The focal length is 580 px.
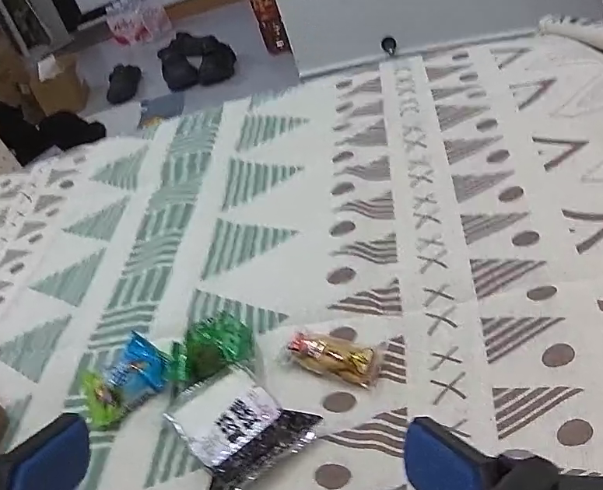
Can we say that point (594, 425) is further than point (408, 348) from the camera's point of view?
No

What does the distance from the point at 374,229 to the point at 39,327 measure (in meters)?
0.271

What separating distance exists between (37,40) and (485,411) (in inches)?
136.62

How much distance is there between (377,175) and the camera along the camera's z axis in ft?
1.449

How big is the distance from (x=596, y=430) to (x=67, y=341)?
357 mm

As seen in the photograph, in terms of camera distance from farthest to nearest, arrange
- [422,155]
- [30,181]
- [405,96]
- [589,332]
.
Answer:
[30,181], [405,96], [422,155], [589,332]

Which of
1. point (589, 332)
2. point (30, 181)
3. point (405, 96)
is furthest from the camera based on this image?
point (30, 181)

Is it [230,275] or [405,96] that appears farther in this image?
[405,96]

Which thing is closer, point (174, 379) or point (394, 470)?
point (394, 470)

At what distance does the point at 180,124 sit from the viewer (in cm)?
62.4

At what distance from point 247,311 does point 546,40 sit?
0.413 m

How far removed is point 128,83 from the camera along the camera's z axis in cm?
203.8

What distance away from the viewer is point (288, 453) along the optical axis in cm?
27.5

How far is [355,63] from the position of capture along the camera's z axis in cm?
158.9

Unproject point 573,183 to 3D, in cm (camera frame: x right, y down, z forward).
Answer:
(18.7, -4.3, 36.5)

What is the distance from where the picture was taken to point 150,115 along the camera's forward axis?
1.821 meters

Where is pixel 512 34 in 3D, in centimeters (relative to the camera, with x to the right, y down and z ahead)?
(58.8, -58.1, 145.5)

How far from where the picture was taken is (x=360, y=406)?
298mm

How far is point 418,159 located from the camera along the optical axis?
44.3 centimetres

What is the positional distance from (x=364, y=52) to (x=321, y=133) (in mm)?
1151

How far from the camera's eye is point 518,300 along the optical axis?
0.313m

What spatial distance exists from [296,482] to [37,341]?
252 millimetres

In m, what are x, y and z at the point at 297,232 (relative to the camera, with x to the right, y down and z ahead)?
(-0.003, -0.009, 0.422)
